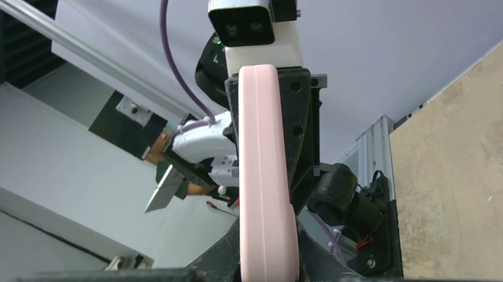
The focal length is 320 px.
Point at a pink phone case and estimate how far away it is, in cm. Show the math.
Location: (269, 232)
Edge pixels: (239, 192), (288, 191)
Span in the image = sqrt((288 - 239)^2 + (192 - 191)^2) = 49 px
Real span ≈ 1.2 cm
Distance from the camera = focal length * real span / span in the image = 320 * 1.2 / 49 = 7.8 cm
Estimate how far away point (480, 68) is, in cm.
53.4
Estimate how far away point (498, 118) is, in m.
0.443
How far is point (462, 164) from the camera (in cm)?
45.6
